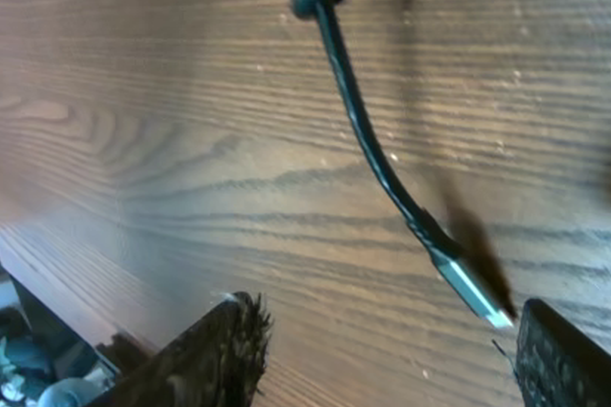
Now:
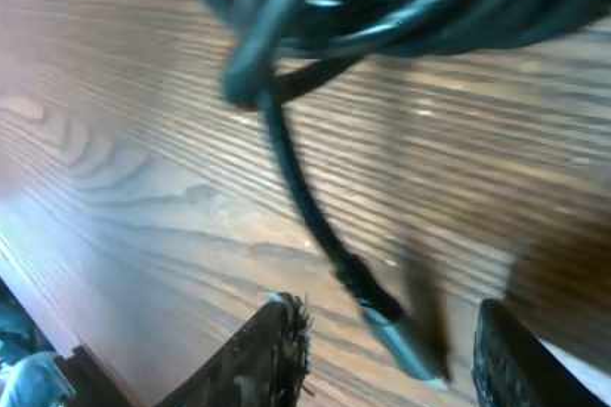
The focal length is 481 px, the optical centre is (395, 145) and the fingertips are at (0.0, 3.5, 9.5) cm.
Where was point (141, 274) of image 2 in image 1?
[174, 240]
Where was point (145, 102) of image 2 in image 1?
[170, 75]
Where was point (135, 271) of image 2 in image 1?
[168, 239]
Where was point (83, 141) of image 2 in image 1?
[110, 127]
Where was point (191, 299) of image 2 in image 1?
[225, 249]
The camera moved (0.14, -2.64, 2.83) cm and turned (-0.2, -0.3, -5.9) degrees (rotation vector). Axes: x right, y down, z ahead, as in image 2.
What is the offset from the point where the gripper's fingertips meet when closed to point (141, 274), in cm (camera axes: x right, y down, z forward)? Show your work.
Match in image 1: (174, 240)
Lens distortion: small
With the camera's turn undone = (174, 240) rotated by (0.2, 0.3, 5.9) degrees = (169, 215)
Parallax in y = 215 − 274 = -59 px
Pixels from centre = 215 − 145 = 70 px
Depth = (focal length × move down − pixels from centre × move ahead) ÷ parallax = (481 × (-2.64) − 70 × 2.83) ÷ (-59) = (-1269.84 − 198.1) ÷ (-59) = -1467.94 ÷ (-59) = 24.9 cm
Right of the camera ≈ -13.3 cm
Down from the camera ≈ 6.7 cm
Offset = (right, down, depth) − fingertips = (-13.3, 6.7, 24.9) − (0.0, 3.5, 9.5) = (-13.3, 3.2, 15.4) cm
Would the fingertips close on that exact spot? no
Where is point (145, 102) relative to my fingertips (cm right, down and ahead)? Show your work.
Match in image 1: (170, 75)
Lens distortion: small
With the camera's turn undone = (170, 75) rotated by (0.2, 0.3, 5.9) degrees = (181, 51)
Parallax in y = 51 − 102 = -51 px
Pixels from centre = 51 − 145 = -94 px
Depth = (focal length × move down − pixels from centre × move ahead) ÷ parallax = (481 × (-2.64) − (-94) × 2.83) ÷ (-51) = (-1269.84 − (-266.02)) ÷ (-51) = -1003.82 ÷ (-51) = 19.7 cm
Right of the camera = (x − centre x) × depth ÷ focal length = (145 − 395) × 19.7 ÷ 481 = -10.2 cm
Down from the camera = (y − centre y) × depth ÷ focal length = (102 − 145) × 19.7 ÷ 481 = -1.8 cm
Offset = (right, down, depth) − fingertips = (-10.2, -1.8, 19.7) − (0.0, 3.5, 9.5) = (-10.2, -5.3, 10.2) cm
Would the fingertips close on that exact spot? no
